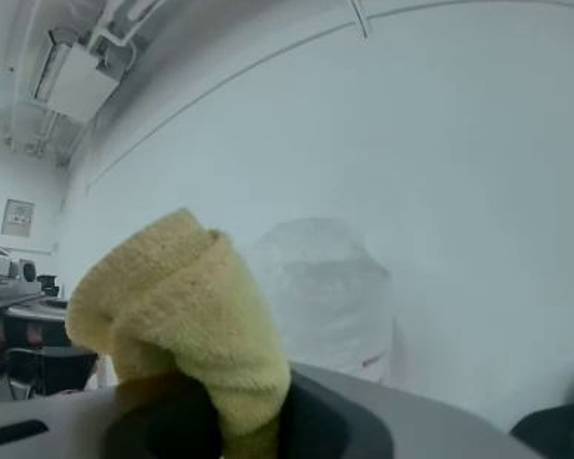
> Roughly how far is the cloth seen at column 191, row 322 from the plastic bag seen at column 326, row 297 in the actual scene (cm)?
23.7 centimetres
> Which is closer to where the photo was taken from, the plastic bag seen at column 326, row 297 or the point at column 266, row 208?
The plastic bag seen at column 326, row 297
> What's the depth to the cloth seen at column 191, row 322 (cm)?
6.3 centimetres
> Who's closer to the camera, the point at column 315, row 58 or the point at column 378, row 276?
The point at column 378, row 276
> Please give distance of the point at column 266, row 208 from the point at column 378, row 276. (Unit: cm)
41.4 centimetres
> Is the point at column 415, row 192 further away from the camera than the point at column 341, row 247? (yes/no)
Yes
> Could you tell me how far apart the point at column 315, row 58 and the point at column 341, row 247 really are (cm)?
71.9 centimetres
